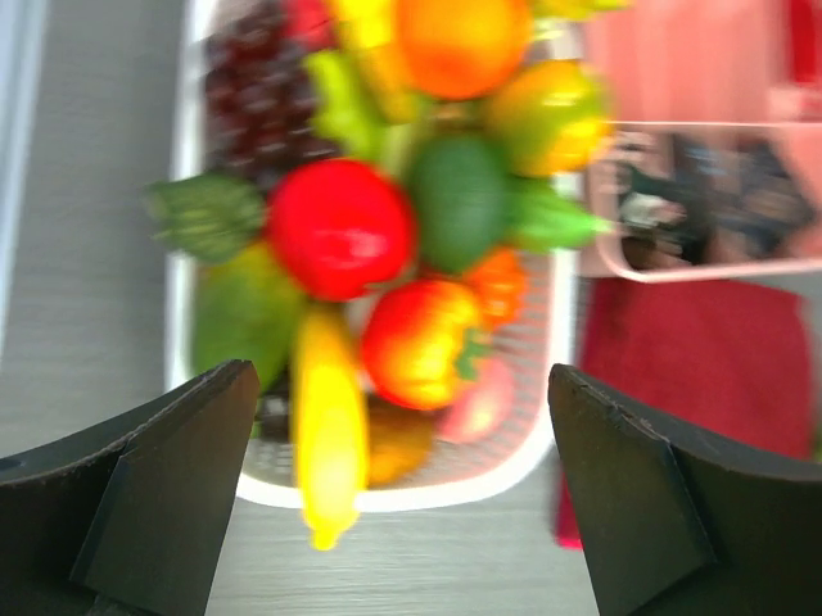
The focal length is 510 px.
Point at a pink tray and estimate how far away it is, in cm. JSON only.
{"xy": [700, 69], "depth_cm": 42.6}
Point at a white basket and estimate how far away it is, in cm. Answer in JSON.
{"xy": [460, 474], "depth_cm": 32.3}
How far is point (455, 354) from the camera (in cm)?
27.3
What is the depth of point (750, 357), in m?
0.428
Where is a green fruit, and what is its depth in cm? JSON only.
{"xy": [457, 180], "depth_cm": 27.0}
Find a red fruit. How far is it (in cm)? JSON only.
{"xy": [341, 230], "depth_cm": 25.0}
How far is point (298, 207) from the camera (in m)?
0.255
